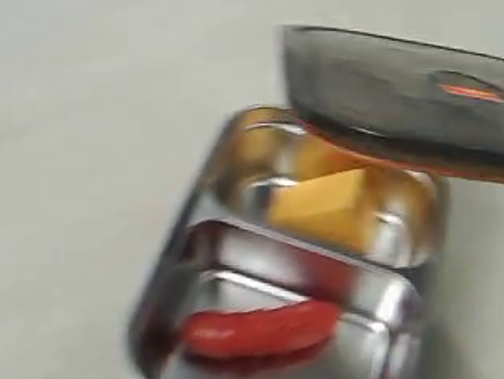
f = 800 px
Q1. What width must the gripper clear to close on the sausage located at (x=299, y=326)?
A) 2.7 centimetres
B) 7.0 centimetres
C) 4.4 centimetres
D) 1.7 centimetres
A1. A)

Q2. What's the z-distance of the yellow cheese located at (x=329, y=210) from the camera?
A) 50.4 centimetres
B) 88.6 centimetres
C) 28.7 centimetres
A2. A)

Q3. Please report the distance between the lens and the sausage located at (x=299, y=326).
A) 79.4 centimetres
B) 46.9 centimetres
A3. B)

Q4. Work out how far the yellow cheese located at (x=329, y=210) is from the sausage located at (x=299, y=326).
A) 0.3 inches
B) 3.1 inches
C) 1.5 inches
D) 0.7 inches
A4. B)

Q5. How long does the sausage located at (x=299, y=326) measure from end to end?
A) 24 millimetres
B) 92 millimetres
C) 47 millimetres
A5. B)

